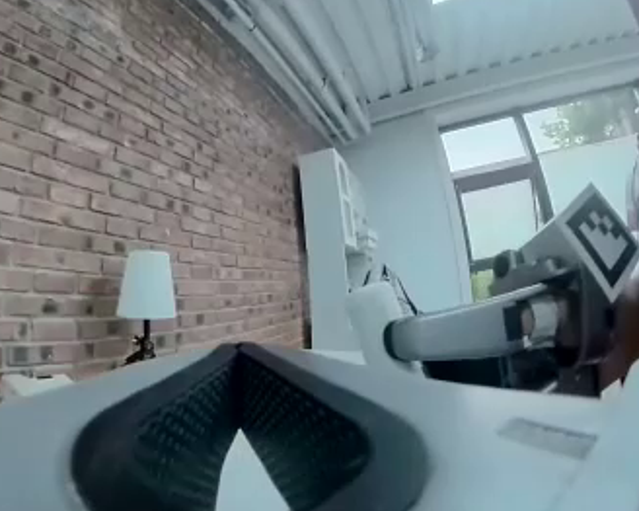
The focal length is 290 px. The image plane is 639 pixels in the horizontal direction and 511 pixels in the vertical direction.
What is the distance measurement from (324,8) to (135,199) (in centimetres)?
207.8

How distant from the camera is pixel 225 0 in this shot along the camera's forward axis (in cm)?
118.5

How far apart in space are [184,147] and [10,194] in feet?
2.32

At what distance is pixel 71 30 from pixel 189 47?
2.193 feet

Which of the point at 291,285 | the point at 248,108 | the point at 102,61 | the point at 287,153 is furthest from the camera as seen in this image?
the point at 287,153

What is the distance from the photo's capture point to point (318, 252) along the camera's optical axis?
1.93 m

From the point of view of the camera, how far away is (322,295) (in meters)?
1.89

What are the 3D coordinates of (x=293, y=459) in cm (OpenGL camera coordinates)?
(-0.5, -6.3, -8.5)

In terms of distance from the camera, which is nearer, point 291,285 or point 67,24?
point 67,24

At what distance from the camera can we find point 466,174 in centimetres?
315.9

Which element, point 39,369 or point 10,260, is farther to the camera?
point 39,369

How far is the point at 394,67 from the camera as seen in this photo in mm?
2646

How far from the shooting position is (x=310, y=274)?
1.93m

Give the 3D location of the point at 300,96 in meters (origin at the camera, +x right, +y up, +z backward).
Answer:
(-0.103, 1.361, -2.330)

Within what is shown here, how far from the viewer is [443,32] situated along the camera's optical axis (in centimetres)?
223.2

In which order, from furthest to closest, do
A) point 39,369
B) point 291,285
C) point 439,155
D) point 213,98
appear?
point 439,155 > point 291,285 > point 213,98 > point 39,369

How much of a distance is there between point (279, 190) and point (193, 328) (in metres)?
1.10

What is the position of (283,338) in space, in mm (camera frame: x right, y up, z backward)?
(-190, -474, -1679)

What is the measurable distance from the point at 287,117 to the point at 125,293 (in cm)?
193.0

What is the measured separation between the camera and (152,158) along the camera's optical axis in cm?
87.4

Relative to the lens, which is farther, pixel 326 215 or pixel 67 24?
pixel 326 215

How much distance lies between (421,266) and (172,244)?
8.177 feet

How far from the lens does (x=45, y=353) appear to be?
1.662ft
